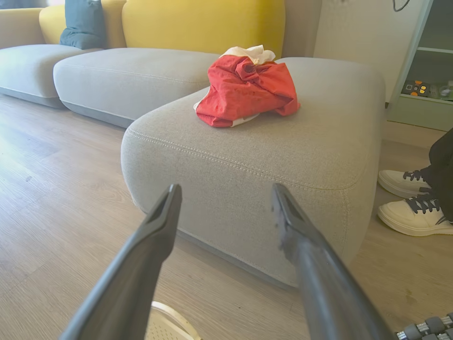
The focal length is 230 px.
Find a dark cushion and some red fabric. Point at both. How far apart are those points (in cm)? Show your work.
Dark cushion: pixel (84, 34), depth ~ 156.9 cm
Red fabric: pixel (252, 89), depth ~ 46.1 cm
Difference across the image ~ 129.5 cm
Depth difference = 156.9 - 46.1 = 110.8 cm
Total distance = sqrt(difference across the image**2 + depth difference**2) = sqrt(129.5**2 + 110.8**2) = 170.4 cm
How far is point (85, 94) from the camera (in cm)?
121.0
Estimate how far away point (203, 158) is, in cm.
45.3
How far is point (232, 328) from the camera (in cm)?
50.1
